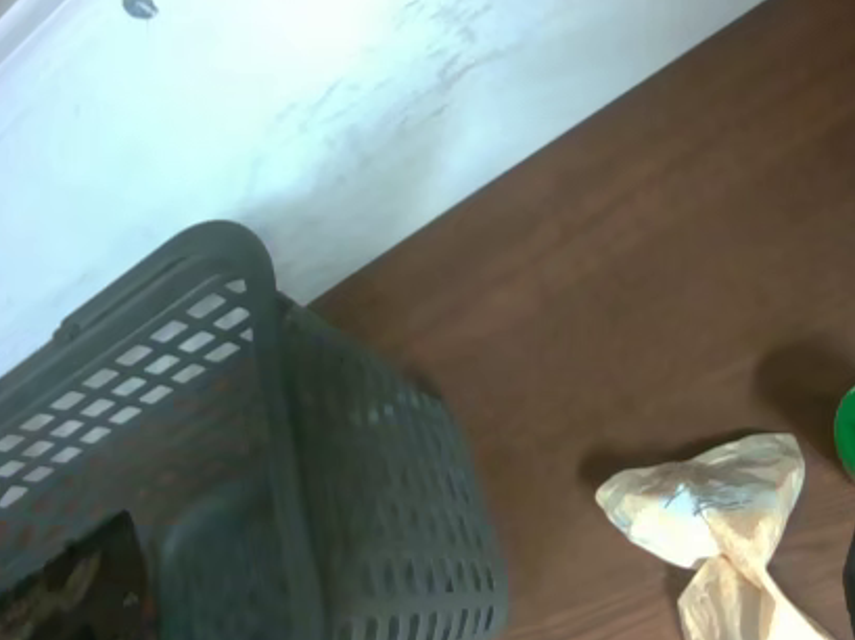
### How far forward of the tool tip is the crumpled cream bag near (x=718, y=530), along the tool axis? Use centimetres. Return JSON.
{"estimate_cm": 24.5}

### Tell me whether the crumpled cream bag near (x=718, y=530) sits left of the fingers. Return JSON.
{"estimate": false}

